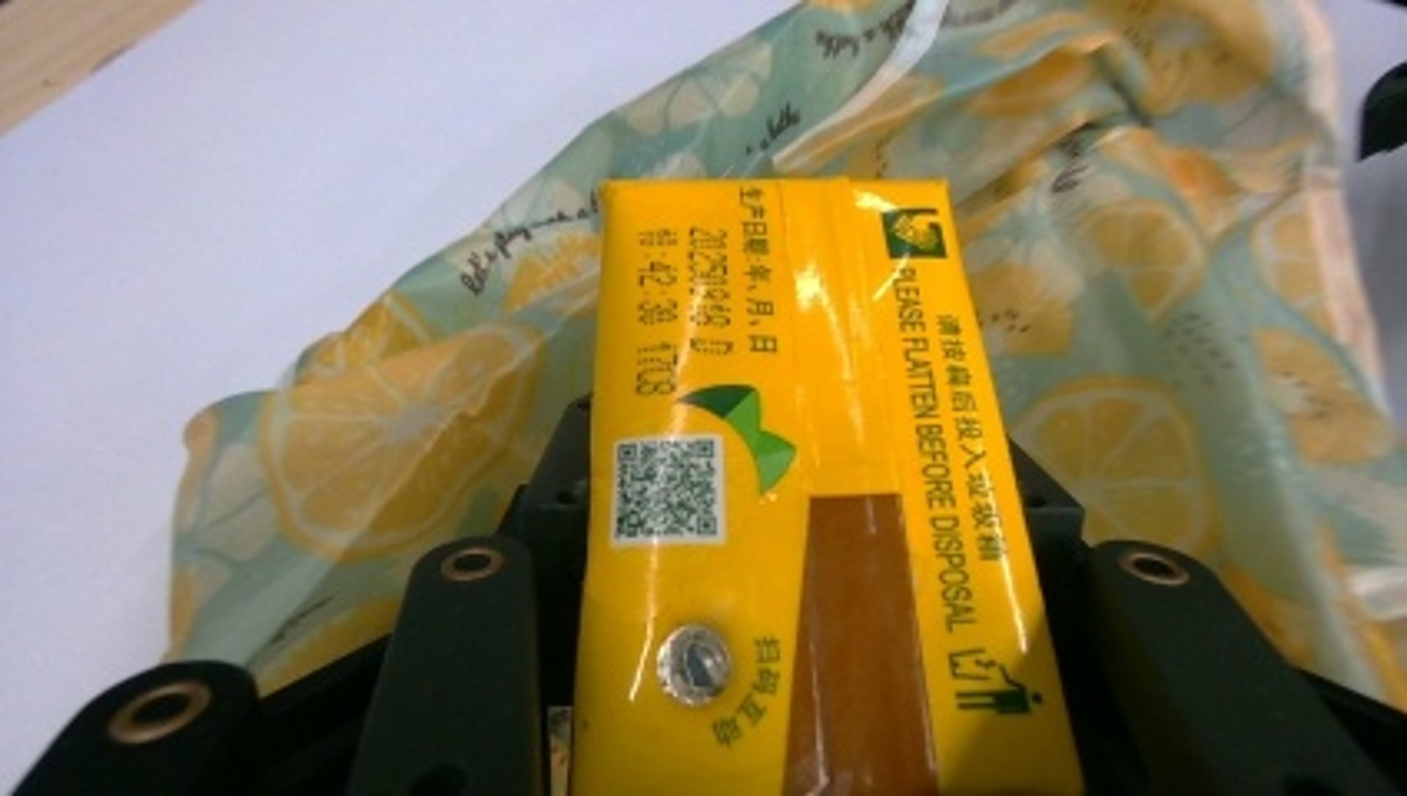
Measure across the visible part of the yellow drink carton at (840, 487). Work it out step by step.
Actual span ≈ 4.3 cm
Endpoints: (592, 487), (1013, 487)
Span in pixels = 1013 − 592 = 421 px
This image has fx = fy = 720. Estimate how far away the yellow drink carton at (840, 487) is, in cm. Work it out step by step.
Depth = focal length × actual span ÷ span in pixels = 720 × 4.3 ÷ 421 = 7.4 cm
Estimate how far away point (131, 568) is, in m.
0.18
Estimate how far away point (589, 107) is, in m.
0.25
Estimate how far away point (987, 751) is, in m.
0.06
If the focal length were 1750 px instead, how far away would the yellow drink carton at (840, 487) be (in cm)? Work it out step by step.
Depth = focal length × actual span ÷ span in pixels = 1750 × 4.3 ÷ 421 = 17.9 cm
